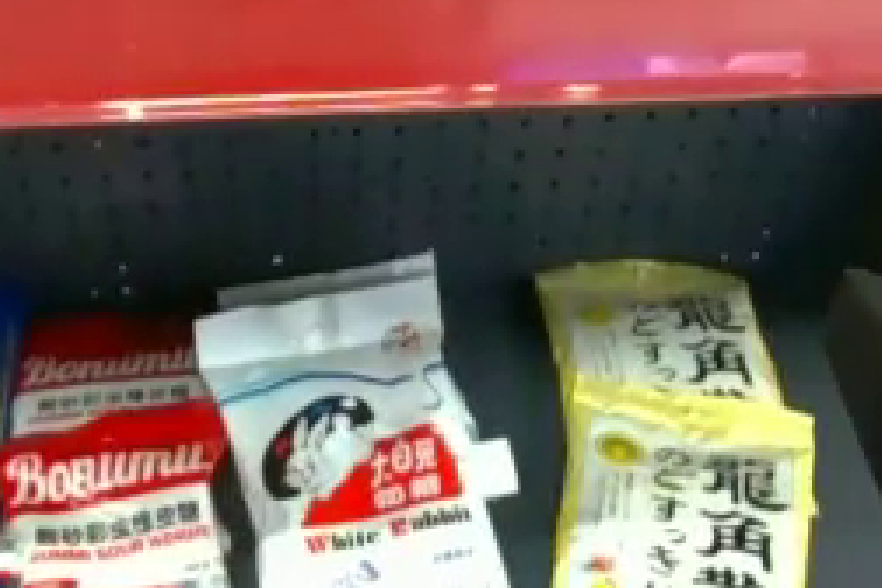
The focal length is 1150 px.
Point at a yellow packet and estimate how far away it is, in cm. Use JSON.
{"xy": [684, 488], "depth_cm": 63.0}
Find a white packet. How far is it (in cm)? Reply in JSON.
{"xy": [351, 488], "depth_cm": 61.1}
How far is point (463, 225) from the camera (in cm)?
73.0
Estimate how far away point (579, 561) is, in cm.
59.8
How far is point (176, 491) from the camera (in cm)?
60.1
